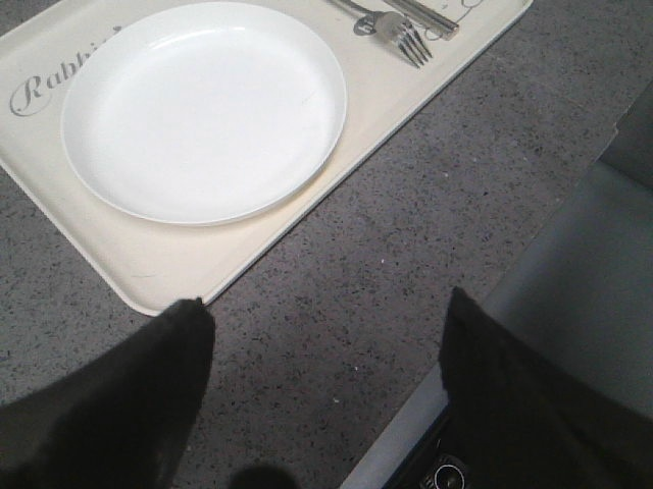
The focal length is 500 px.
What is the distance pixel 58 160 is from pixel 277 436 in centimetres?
22.6

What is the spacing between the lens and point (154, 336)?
9.3 centimetres

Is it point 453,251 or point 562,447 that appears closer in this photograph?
point 562,447

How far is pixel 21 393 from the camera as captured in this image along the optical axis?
0.265 meters

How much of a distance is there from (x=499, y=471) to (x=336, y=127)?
262mm

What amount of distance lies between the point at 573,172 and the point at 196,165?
24.4cm

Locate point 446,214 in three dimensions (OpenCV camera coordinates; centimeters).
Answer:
(7.4, -0.5, 31.1)

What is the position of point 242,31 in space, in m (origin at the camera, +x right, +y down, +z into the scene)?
(-0.063, -0.142, 0.374)

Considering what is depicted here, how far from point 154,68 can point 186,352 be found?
313 mm

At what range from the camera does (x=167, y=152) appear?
0.331 meters

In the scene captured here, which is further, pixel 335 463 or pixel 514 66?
pixel 514 66

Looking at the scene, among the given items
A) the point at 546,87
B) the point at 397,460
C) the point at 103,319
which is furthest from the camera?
the point at 546,87

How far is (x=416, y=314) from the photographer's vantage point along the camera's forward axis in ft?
0.926

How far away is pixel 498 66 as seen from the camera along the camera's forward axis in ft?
1.207

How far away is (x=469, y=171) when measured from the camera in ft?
1.069

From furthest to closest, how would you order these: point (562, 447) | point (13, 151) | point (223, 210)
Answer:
point (13, 151)
point (223, 210)
point (562, 447)

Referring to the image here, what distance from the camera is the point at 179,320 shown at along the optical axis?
0.100 meters

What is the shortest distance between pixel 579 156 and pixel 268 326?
22.8 cm

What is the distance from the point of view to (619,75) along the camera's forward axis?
362mm

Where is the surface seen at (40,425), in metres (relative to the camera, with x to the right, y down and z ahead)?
(-0.038, 0.027, 0.066)

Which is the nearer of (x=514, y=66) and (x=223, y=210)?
(x=223, y=210)

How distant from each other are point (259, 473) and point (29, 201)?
220 millimetres

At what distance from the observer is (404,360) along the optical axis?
27.0 centimetres
